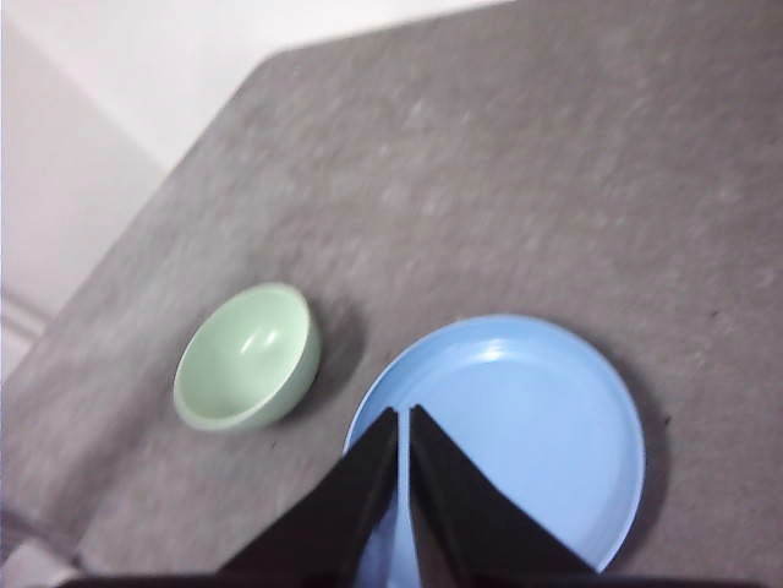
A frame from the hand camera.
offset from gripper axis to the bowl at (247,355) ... Left: 149mm, then down: 178mm
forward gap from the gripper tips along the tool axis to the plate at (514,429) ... 211mm
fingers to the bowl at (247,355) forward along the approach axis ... 372mm
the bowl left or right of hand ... Left
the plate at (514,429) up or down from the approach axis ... Down
